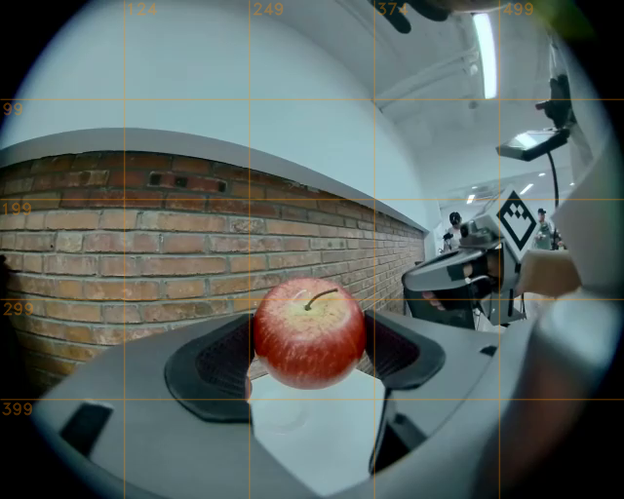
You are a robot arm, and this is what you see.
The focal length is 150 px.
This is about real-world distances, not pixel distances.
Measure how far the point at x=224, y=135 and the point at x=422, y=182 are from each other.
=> About 316.4 centimetres.
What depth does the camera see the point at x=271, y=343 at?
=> About 6.4 centimetres.
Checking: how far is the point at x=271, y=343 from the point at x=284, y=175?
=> About 48.3 centimetres.
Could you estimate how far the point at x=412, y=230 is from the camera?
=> About 171.0 centimetres.
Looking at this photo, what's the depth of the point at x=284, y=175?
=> About 44.8 centimetres.
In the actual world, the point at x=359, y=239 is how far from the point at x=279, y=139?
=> About 63.9 centimetres.
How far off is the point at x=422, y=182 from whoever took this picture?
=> About 222.2 centimetres.
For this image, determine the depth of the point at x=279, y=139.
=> About 34.2 centimetres.
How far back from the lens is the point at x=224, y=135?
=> About 25.2 centimetres.
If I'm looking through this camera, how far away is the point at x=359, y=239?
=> About 80.9 centimetres.
